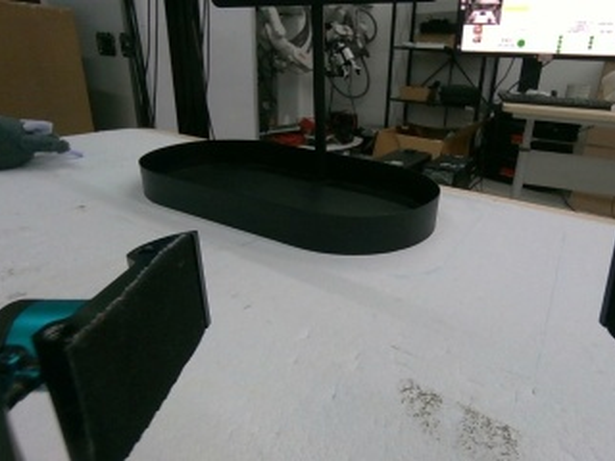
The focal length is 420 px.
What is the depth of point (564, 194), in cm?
265.5
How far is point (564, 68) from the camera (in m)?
2.650
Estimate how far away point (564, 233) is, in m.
0.356
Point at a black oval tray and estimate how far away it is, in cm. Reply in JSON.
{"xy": [358, 194], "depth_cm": 41.9}
